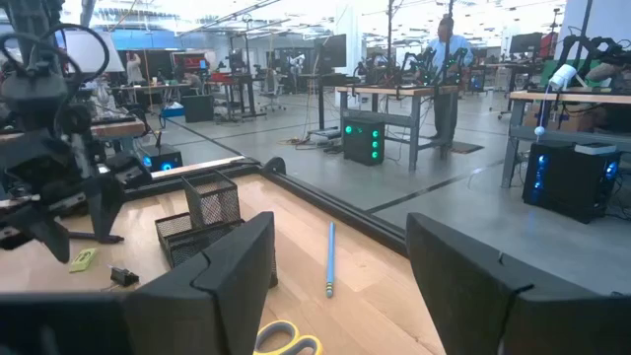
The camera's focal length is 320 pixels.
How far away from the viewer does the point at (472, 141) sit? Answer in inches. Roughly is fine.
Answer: The camera is separated from the point at (472, 141) by 168in.
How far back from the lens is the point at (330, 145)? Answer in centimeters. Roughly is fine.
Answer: The point at (330, 145) appears at a camera distance of 433cm.
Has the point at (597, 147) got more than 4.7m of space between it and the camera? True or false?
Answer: False
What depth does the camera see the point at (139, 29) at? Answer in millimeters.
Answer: The point at (139, 29) appears at a camera distance of 4419mm.
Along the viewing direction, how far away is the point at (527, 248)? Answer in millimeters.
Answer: Looking through the camera, the point at (527, 248) is about 1949mm away.
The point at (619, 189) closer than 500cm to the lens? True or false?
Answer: True
